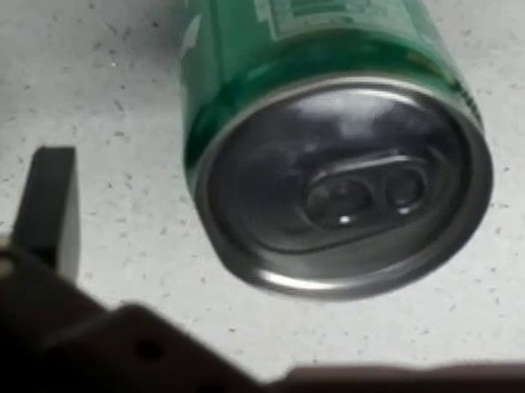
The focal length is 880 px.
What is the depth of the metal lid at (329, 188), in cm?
15.8
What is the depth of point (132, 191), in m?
0.301
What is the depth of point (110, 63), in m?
0.271
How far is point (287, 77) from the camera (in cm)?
15.0
